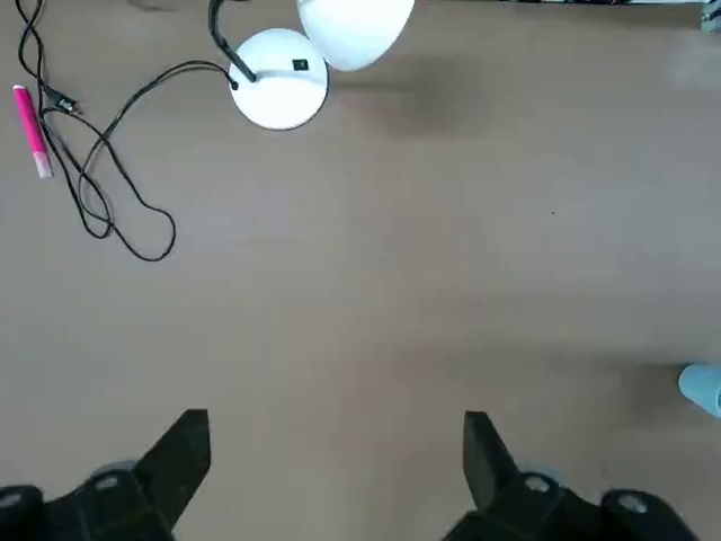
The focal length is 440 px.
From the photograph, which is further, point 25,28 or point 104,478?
point 25,28

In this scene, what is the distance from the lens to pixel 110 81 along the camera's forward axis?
623 mm

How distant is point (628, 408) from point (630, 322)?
0.13m

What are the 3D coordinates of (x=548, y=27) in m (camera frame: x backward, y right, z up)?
(-0.617, 0.264, 0.355)

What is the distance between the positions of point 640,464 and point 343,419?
456 mm

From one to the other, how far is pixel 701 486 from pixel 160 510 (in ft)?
2.72

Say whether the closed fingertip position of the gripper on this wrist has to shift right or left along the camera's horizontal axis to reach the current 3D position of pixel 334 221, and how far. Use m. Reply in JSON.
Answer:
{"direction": "left", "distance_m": 0.033}

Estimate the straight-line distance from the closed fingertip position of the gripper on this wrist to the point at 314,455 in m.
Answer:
0.55

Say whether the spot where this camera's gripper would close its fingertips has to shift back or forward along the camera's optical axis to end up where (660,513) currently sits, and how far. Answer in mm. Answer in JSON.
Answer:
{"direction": "back", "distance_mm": 69}

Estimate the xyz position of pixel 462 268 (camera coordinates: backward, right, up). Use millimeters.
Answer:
(-638, 146, 12)

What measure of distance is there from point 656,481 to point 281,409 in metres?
0.58

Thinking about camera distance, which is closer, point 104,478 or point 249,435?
point 104,478

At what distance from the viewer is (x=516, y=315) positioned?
0.64 metres

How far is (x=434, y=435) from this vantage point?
654 mm

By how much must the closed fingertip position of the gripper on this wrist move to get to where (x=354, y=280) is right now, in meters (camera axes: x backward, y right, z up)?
(-0.484, -0.004, 0.046)

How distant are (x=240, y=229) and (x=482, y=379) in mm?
420

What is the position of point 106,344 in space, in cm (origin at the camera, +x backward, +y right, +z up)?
(-64.8, -38.2, -10.1)

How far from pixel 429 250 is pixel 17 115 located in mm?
627

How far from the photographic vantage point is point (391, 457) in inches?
25.86

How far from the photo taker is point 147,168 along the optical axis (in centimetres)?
63.2

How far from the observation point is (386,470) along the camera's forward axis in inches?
25.91

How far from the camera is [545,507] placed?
88 mm

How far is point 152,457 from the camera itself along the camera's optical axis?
0.11 metres

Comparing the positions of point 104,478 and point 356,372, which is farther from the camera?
point 356,372

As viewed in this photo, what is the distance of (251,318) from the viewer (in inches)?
25.38
